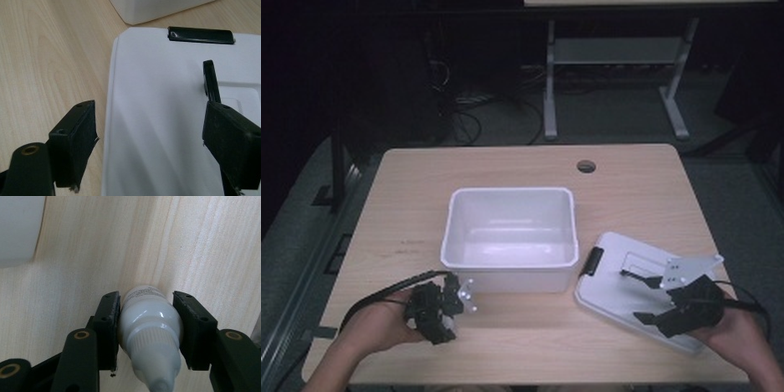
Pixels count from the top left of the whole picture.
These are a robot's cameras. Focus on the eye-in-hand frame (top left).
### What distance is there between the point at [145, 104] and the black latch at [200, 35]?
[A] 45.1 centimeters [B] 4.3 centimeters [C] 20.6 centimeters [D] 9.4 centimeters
D

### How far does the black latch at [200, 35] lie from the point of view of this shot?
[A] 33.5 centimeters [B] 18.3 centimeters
B

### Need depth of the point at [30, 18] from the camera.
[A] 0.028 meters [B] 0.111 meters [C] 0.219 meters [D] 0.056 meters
C

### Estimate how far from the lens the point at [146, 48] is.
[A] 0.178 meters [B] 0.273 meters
A

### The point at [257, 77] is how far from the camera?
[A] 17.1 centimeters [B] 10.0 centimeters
A

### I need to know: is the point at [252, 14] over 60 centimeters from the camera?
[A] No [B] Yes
A

